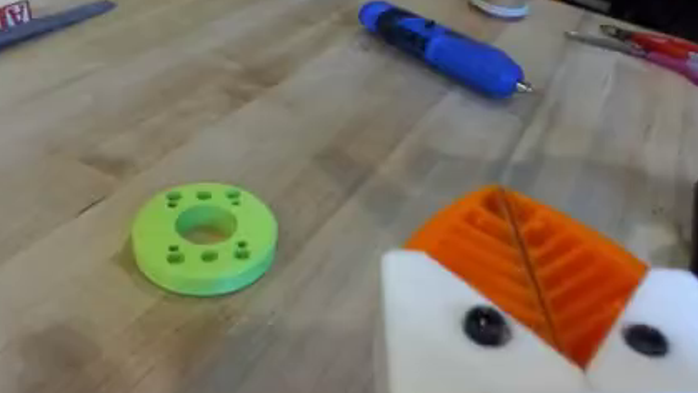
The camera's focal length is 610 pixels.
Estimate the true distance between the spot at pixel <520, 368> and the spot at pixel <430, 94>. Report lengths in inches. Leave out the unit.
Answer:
20.5
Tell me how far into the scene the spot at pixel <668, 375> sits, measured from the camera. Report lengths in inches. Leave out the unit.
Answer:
4.2
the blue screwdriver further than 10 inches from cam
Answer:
yes
